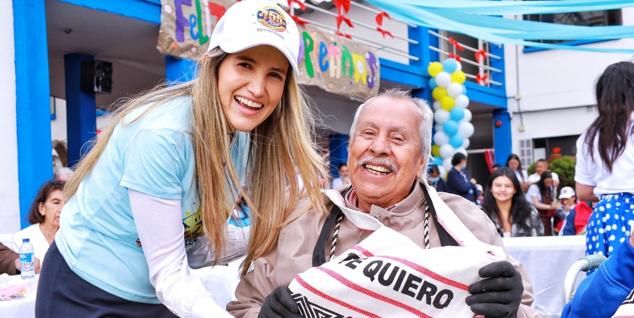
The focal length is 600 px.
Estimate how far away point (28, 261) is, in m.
2.78
